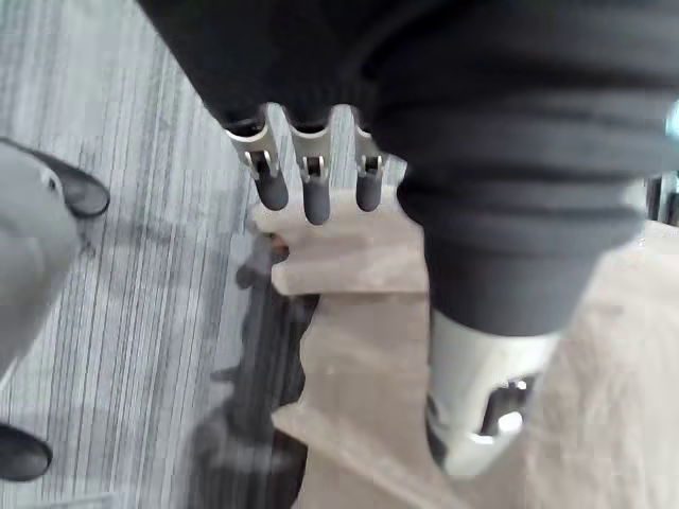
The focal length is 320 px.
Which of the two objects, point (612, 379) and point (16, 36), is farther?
point (16, 36)

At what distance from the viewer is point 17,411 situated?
1.491 ft

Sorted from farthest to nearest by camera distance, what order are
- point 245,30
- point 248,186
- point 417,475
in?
point 248,186 → point 417,475 → point 245,30

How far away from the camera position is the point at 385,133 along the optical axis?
2.38 inches

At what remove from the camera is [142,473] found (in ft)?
1.793

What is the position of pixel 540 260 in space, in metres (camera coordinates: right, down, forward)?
(0.031, -0.001, 0.053)

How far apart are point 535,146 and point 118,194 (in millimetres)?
601

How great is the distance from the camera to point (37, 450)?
0.469m

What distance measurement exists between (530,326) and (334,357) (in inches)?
12.48

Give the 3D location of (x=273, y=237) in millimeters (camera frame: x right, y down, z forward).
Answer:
(-147, -51, 615)

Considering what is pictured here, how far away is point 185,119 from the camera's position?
539mm

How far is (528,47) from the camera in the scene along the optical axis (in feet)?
0.141

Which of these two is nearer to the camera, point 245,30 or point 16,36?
point 245,30

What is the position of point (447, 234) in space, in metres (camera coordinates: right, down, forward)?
(0.017, -0.005, 0.058)

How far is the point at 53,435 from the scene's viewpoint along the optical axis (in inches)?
18.85

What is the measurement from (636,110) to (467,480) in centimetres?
25.8

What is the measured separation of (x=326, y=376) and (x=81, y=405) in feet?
1.387

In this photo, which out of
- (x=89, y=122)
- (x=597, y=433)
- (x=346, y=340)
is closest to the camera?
(x=597, y=433)

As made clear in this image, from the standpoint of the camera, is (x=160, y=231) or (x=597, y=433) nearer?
(x=597, y=433)

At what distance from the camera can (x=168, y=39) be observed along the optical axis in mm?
68

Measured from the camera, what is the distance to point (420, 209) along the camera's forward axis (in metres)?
0.060

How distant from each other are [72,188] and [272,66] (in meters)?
0.524

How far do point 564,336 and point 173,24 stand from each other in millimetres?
244
